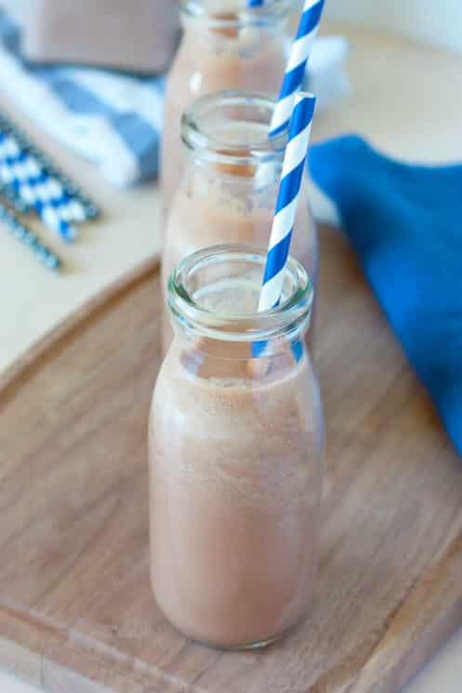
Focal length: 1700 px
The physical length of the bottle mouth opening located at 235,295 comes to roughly 2 inches.
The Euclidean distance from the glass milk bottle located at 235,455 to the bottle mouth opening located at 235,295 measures 2 inches.
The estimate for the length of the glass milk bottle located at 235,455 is 5 inches.
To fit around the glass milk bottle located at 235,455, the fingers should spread 2 inches.
